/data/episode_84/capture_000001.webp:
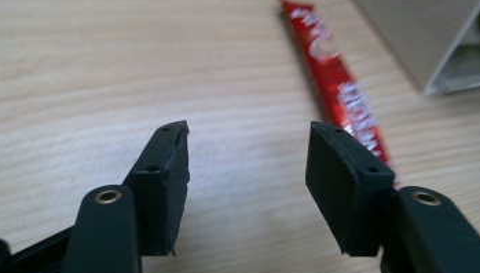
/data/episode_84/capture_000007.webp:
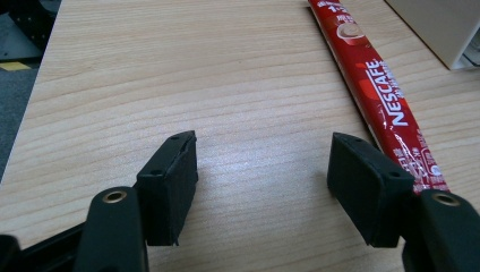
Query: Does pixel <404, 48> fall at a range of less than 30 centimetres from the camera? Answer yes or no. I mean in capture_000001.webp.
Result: Yes
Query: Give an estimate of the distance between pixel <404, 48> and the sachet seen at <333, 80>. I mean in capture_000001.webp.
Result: 6.3 centimetres
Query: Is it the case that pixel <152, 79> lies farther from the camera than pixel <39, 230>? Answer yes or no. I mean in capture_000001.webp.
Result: Yes
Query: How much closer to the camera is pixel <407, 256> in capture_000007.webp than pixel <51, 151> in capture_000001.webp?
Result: 6.0 centimetres
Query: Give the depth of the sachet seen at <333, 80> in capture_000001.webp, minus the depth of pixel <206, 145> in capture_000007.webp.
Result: 3.3 centimetres
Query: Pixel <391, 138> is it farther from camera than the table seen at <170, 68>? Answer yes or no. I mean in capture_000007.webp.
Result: No
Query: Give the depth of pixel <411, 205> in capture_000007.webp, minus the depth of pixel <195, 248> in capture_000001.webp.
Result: -5.2 centimetres
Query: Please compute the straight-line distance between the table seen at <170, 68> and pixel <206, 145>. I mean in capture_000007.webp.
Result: 5.5 centimetres
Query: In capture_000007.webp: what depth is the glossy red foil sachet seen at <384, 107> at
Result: 11.4 centimetres
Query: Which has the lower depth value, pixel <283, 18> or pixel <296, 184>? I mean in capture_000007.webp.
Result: Pixel <296, 184>
